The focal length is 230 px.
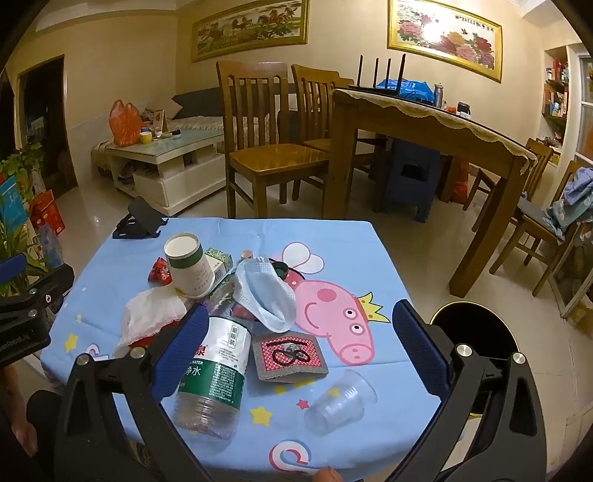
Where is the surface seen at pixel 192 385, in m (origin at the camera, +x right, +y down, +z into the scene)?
(-0.093, 0.128, 0.152)

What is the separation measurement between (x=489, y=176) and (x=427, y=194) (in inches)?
26.62

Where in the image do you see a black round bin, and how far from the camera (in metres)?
[478,326], 0.350 metres

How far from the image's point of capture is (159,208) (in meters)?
1.299

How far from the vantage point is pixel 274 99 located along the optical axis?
3.624 ft

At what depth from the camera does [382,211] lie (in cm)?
152.5

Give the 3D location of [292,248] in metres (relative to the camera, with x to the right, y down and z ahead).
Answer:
(-0.013, 0.018, 0.418)

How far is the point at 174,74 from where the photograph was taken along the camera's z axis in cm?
261.1

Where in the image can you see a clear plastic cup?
(341, 400)

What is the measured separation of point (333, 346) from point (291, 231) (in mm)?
253

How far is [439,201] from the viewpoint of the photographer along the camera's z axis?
1.782 meters

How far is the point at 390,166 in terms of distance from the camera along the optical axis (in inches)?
52.83

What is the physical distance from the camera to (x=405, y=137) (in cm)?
70.2

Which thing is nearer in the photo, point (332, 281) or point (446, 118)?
point (332, 281)

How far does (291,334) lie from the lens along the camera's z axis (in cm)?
24.2

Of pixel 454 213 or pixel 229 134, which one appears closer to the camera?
pixel 229 134

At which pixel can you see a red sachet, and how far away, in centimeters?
[289,356], 21.8 centimeters

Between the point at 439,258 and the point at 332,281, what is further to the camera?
the point at 439,258

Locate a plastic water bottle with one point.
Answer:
[215, 367]

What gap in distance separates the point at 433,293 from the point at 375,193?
80.9 centimetres

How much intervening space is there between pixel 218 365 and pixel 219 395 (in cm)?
2.9

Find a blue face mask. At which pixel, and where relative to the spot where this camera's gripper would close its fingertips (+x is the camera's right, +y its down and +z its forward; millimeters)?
[269, 293], offset (-35, 25, 122)
